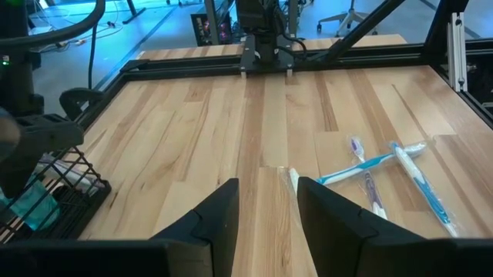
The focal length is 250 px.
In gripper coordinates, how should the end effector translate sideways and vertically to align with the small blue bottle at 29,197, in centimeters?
left: 25.3 centimeters and down: 9.7 centimeters

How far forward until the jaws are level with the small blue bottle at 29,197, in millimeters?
138 millimeters

